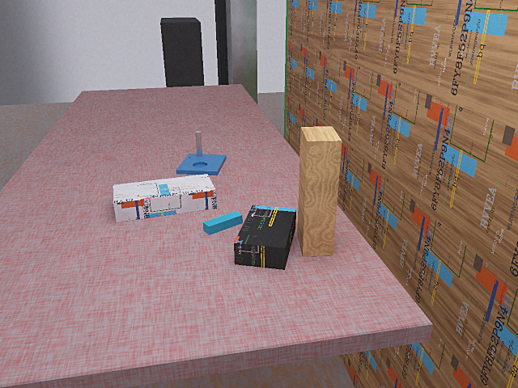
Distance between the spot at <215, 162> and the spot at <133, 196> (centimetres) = 26.3
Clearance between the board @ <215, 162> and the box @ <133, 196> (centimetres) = 8.2
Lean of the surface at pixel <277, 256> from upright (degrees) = 0
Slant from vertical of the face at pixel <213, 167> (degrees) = 88
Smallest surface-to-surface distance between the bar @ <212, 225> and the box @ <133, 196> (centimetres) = 5.5
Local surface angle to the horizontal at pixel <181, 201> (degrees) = 90
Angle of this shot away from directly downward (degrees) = 65
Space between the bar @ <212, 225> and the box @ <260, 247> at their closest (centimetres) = 1.7
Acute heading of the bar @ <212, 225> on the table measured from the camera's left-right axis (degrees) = 37
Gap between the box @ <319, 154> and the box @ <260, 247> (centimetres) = 0.5
